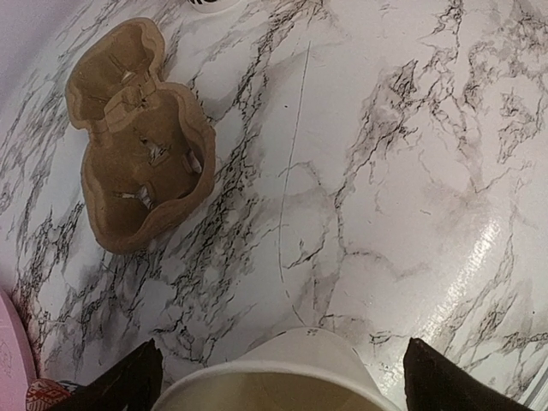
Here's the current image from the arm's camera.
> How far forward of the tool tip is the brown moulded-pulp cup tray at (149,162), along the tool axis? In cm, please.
Roughly 14.4cm ahead of the tips.
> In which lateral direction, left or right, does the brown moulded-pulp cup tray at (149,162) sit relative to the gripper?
I'd say left.
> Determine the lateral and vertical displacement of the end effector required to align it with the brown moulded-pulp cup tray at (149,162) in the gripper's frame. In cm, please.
It's 10.4cm to the left and 3.5cm up.
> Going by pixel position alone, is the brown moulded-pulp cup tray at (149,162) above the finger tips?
Yes.
